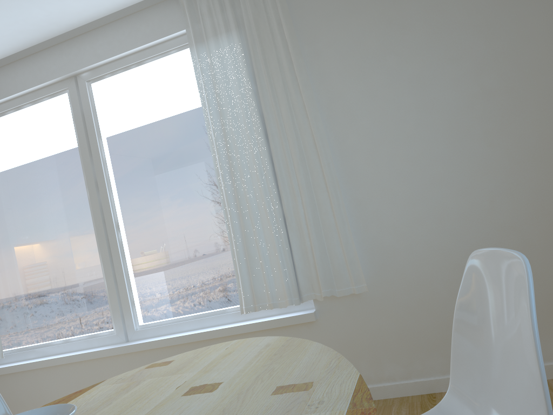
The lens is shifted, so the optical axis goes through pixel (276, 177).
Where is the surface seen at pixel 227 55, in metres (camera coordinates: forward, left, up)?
(2.96, 0.30, 0.75)

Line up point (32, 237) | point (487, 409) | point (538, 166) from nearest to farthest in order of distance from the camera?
1. point (487, 409)
2. point (538, 166)
3. point (32, 237)

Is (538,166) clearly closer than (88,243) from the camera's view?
Yes

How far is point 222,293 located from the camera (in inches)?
122

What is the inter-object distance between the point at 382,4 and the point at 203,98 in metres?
1.22

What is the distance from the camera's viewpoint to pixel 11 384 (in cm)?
347

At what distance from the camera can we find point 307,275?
2.76m

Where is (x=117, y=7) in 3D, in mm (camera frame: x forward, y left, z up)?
(3126, 1040, 1111)

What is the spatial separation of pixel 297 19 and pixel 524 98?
136 cm

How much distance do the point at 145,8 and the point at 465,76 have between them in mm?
2093

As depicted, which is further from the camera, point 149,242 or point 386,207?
point 149,242

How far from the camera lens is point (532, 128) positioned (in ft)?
8.24

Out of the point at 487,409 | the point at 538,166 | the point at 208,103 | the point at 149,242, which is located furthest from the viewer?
the point at 149,242

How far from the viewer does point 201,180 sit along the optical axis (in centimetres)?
317

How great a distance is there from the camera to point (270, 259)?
2.80m

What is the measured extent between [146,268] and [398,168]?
181 centimetres

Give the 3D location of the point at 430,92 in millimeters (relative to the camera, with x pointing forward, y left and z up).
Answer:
(2669, -861, 475)

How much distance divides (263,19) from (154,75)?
2.92ft

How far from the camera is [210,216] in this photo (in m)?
3.14

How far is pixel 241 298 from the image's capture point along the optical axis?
291cm

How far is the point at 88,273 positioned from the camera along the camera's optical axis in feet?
11.2

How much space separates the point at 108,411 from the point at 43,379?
8.68ft
